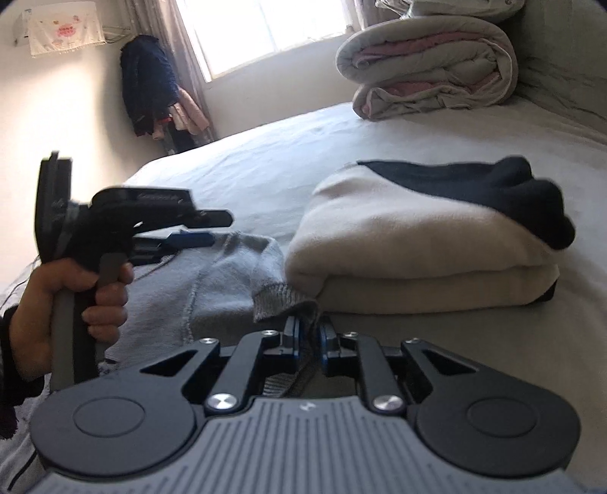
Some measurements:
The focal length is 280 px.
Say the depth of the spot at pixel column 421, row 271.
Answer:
0.15 meters
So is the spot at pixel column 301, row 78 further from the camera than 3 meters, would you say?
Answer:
no
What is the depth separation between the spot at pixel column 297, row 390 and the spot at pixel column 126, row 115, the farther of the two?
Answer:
1.77 meters
